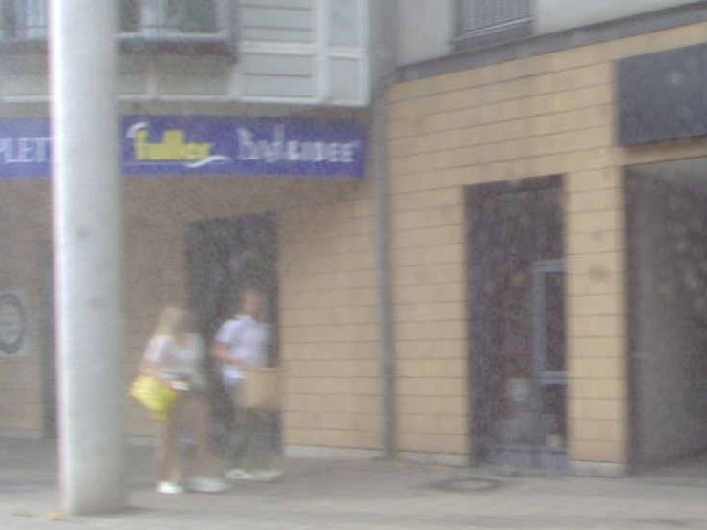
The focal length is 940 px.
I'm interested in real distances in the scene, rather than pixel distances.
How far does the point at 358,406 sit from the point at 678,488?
420cm

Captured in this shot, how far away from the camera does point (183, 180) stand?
1338cm

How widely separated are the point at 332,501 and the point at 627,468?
2.90m

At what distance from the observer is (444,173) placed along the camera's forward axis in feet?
34.3

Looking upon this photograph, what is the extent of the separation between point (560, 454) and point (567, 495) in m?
1.56

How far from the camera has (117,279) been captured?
8375 mm

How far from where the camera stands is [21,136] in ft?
37.0

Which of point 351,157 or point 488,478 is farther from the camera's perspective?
point 351,157

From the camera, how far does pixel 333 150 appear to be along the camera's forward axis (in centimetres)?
1101

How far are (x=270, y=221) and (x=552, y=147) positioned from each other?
178 inches

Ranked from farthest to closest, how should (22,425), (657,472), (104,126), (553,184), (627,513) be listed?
(22,425) > (553,184) > (657,472) > (104,126) > (627,513)

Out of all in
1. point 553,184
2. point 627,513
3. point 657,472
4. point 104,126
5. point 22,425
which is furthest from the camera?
point 22,425

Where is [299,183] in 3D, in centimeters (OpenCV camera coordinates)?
(-61, -94, 1193)

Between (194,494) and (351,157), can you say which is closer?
(194,494)

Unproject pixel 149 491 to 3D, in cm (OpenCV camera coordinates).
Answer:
(-192, 210, 935)

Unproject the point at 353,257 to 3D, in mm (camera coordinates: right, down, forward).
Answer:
(21, -80, 11304)

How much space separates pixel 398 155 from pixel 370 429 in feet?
10.0

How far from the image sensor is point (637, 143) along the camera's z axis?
8776mm

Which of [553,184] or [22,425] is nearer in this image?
[553,184]

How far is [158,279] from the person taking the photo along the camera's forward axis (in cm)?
1367

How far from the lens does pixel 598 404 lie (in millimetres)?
9008

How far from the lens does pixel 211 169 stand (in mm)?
10918

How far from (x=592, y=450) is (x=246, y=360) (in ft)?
11.8
